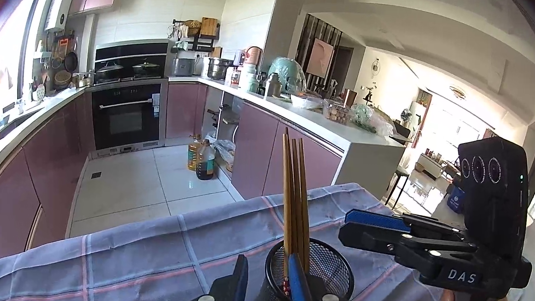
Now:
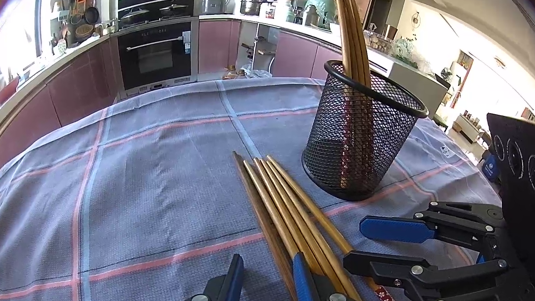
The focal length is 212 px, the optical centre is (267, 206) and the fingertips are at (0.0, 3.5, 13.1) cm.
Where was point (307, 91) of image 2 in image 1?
[260, 220]
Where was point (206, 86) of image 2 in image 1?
[169, 224]
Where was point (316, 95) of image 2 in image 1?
[268, 225]
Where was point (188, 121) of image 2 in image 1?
[159, 273]
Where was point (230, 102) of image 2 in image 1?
[192, 245]
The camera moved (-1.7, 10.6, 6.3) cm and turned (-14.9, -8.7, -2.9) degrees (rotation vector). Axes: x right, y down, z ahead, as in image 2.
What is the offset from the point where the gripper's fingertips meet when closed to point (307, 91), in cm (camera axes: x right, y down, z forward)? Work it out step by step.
Match in image 1: (260, 220)
Lens distortion: too large to triangulate
Estimated depth ≈ 28.4 cm
Right of the camera ≈ 6.0 cm
Down from the camera ≈ -17.4 cm
From the fingertips = (right, down, depth) - fingertips = (6.0, -17.4, 28.4) - (0.0, 3.5, 13.1) = (6.0, -20.9, 15.3) cm
Is that point where the fingertips would close? no
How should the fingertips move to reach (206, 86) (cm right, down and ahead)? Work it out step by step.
Match in image 1: (169, 224)
Lens distortion: too large to triangulate
Estimated depth ≈ 24.6 cm
Right of the camera ≈ -8.4 cm
Down from the camera ≈ -16.4 cm
From the fingertips = (right, down, depth) - fingertips = (-8.4, -16.4, 24.6) - (0.0, 3.5, 13.1) = (-8.4, -19.9, 11.5) cm
Is that point where the fingertips would close? no
